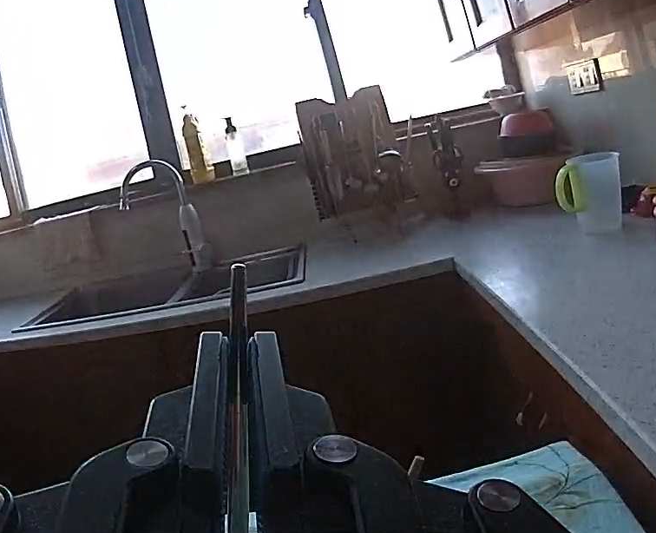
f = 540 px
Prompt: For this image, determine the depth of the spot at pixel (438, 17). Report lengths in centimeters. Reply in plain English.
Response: It's 163.0 centimetres away.

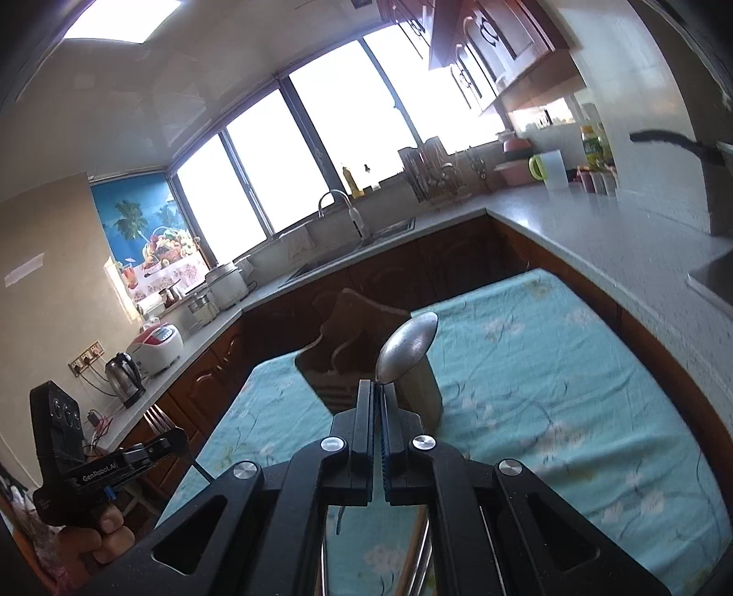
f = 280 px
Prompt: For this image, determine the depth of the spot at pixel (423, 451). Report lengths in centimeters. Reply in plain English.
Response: It's 7.4 centimetres away.

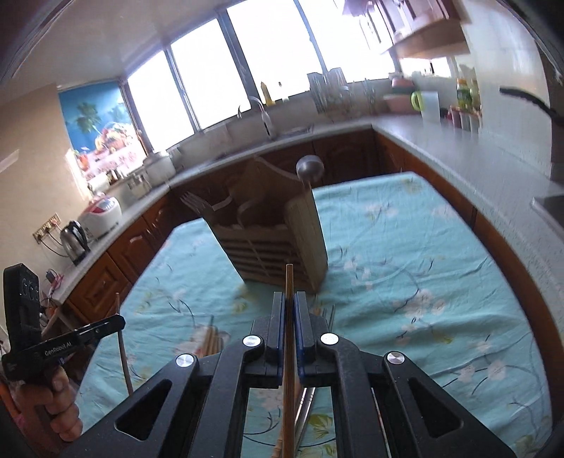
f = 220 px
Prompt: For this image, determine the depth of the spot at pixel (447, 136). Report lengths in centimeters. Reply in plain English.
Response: It's 54.4 centimetres away.

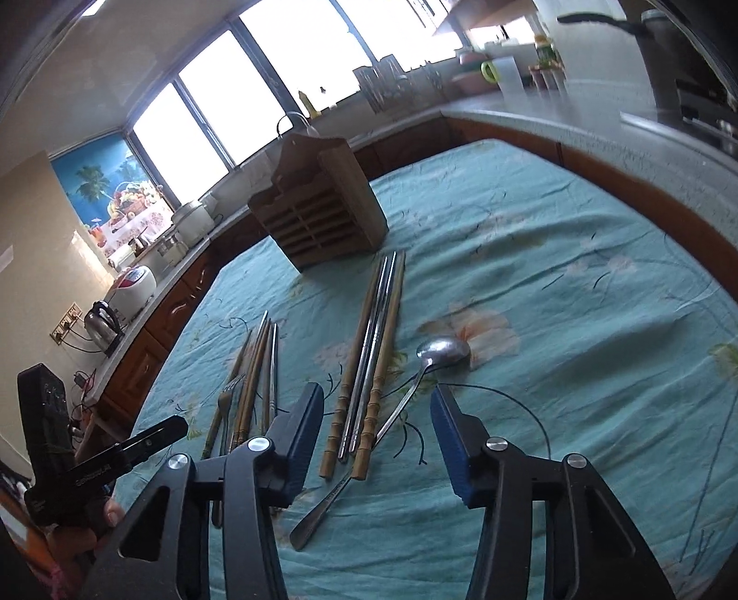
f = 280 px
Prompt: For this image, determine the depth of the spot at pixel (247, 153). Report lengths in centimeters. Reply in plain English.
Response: It's 174.1 centimetres away.

